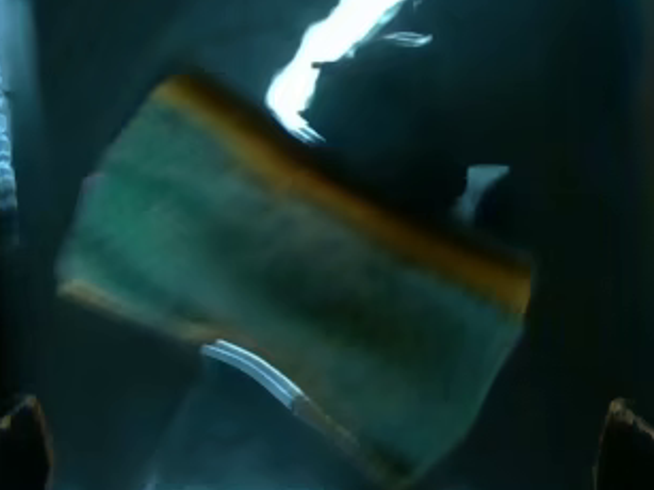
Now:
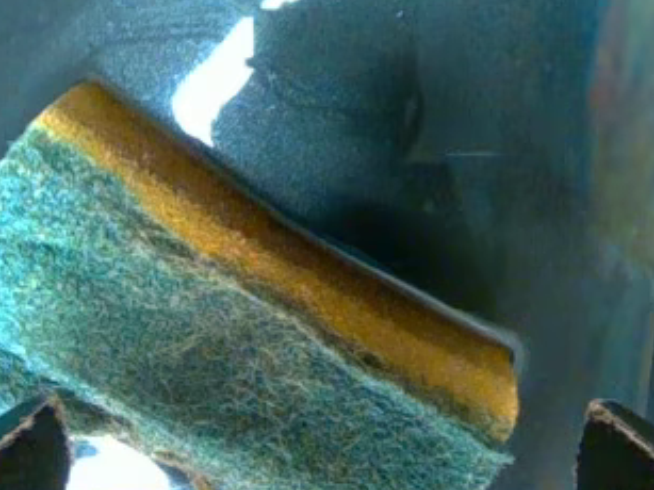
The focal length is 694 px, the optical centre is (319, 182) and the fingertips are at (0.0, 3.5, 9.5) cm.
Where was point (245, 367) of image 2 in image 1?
[316, 271]
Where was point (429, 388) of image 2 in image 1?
[458, 281]
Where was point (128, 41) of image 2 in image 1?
[217, 39]
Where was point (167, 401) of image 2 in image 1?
[260, 299]
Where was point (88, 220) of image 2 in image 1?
[195, 162]
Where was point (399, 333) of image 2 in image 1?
[433, 243]
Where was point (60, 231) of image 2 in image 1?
[176, 170]
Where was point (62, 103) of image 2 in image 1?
[171, 82]
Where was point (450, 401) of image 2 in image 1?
[474, 290]
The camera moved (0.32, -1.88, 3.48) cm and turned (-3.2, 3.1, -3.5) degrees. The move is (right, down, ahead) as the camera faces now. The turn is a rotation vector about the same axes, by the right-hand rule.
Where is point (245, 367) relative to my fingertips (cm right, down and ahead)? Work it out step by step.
Same point in image 1: (316, 271)
Lens distortion: small
Without the rotation = (316, 271) rotated by (3.2, -3.1, 3.5) degrees = (274, 230)
Disparity in y = 230 - 367 = -137 px
Pixels from centre = 230 - 182 = 48 px
Depth = (focal length × move down - pixels from centre × move ahead) / disparity = (694 × (-1.88) - 48 × 3.48) / (-137) = (-1304.72 - 167.04) / (-137) = -1471.76 / (-137) = 10.7 cm
Right of the camera = (x - centre x) × depth / focal length = (245 - 319) × 10.7 / 694 = -1.1 cm
Down from the camera = (y - centre y) × depth / focal length = (367 - 182) × 10.7 / 694 = 2.9 cm
From the fingertips = (right, down, depth) - fingertips = (-1.1, 2.9, 10.7) - (0.0, 3.5, 9.5) = (-1.1, -0.6, 1.2) cm
Would the fingertips close on that exact spot? maybe
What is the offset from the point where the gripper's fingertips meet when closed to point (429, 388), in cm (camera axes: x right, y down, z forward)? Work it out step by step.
Same point in image 1: (458, 281)
Lens distortion: small
Without the rotation = (458, 281) rotated by (3.2, -3.1, 3.5) degrees = (414, 248)
Disparity in y = 248 - 388 = -140 px
Pixels from centre = 248 - 182 = 66 px
Depth = (focal length × move down - pixels from centre × move ahead) / disparity = (694 × (-1.88) - 66 × 3.48) / (-140) = (-1304.72 - 229.68) / (-140) = -1534.4 / (-140) = 11.0 cm
Right of the camera = (x - centre x) × depth / focal length = (429 - 319) × 11.0 / 694 = 1.7 cm
Down from the camera = (y - centre y) × depth / focal length = (388 - 182) × 11.0 / 694 = 3.3 cm
From the fingertips = (right, down, depth) - fingertips = (1.7, 3.3, 11.0) - (0.0, 3.5, 9.5) = (1.7, -0.2, 1.5) cm
Would the fingertips close on that exact spot? maybe
